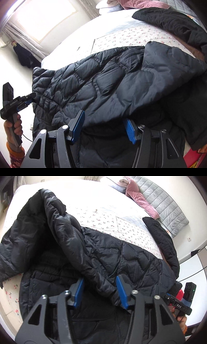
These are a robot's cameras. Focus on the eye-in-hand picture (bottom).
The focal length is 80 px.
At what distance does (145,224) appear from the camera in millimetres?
595

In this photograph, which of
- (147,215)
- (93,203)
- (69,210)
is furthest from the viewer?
(147,215)

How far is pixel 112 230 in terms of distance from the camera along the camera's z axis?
356mm

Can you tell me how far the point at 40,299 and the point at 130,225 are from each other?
1.798ft

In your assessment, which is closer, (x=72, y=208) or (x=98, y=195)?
(x=72, y=208)

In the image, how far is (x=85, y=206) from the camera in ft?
1.24

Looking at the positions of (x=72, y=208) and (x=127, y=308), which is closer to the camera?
(x=127, y=308)

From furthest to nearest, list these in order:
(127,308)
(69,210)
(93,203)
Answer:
(93,203), (69,210), (127,308)

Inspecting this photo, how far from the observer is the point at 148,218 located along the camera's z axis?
552 mm

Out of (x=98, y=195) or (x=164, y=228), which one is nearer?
(x=98, y=195)

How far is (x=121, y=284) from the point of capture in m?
0.09

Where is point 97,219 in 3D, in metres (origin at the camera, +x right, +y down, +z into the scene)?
(-0.016, -0.191, 0.356)

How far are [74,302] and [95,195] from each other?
77.0 cm

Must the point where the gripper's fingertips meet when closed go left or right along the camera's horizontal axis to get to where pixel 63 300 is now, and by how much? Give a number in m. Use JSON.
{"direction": "left", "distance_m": 0.032}

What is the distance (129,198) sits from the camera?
3.383 feet

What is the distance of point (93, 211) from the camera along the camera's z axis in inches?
15.11

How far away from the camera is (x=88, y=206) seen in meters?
0.40

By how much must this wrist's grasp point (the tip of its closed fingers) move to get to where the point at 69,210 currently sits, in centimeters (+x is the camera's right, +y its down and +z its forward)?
(-15.0, -27.2, 18.6)

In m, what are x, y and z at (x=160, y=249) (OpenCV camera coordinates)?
(0.470, -0.067, 0.485)

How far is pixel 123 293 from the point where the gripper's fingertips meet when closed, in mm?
61

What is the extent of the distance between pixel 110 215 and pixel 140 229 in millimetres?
248

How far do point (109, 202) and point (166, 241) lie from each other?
592 mm

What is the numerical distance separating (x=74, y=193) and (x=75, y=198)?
0.11 m

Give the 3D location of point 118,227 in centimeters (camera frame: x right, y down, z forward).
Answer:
(9.2, -16.5, 39.2)

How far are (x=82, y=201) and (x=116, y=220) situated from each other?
24.7cm

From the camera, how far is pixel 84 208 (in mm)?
368

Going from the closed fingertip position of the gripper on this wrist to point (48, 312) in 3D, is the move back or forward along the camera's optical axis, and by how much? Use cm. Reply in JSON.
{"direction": "back", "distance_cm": 8.5}
